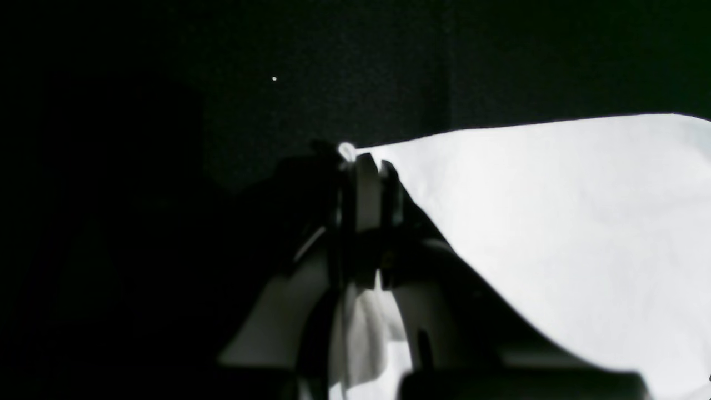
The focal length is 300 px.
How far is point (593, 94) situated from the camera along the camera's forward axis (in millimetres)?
155

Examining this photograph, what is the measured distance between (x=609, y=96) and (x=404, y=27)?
11.6cm

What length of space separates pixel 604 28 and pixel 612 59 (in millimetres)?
16

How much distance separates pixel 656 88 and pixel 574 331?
14.0 centimetres

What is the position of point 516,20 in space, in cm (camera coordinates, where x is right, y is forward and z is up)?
(7.3, 14.1, 8.6)

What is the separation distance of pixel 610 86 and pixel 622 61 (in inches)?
0.62

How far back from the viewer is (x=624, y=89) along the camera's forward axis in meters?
0.16

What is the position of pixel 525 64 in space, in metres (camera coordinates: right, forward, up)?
(0.079, 0.146, 0.068)

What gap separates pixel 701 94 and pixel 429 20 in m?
0.17

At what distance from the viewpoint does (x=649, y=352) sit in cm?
15.6

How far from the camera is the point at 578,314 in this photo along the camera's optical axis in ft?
0.50

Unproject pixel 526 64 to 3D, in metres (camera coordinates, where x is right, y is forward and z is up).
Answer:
(0.080, 0.146, 0.068)

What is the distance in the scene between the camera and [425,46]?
134mm

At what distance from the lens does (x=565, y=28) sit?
0.484 ft

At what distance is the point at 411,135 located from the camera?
0.448ft

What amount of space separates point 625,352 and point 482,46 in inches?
6.75

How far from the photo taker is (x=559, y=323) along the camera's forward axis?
152 millimetres

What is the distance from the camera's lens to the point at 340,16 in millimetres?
125
